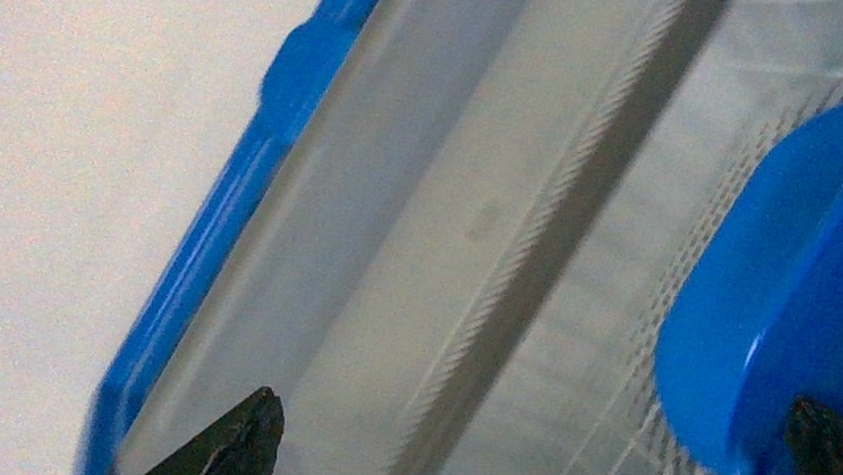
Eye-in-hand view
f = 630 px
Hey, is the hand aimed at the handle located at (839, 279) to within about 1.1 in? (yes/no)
no
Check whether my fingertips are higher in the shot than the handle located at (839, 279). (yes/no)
no
